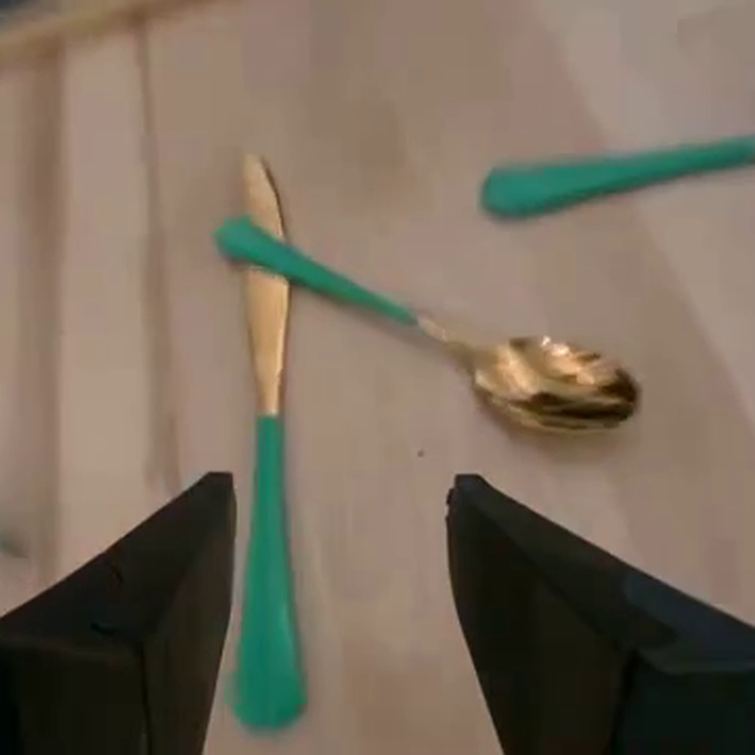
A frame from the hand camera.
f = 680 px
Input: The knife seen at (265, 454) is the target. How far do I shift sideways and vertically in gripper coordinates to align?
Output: 1.5 cm to the left and 4.7 cm down
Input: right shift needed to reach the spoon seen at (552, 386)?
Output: yep
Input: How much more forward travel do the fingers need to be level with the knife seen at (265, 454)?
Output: around 10.8 cm
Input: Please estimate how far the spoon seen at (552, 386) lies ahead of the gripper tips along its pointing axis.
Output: around 9.5 cm
